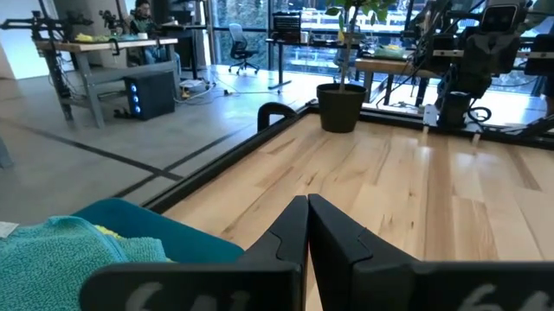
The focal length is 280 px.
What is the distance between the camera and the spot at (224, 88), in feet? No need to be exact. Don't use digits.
fourteen feet
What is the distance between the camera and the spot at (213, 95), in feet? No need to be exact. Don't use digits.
fourteen feet
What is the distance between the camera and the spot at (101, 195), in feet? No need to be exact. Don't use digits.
six feet
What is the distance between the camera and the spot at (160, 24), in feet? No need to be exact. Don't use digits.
twelve feet
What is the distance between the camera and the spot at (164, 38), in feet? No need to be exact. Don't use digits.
eleven feet
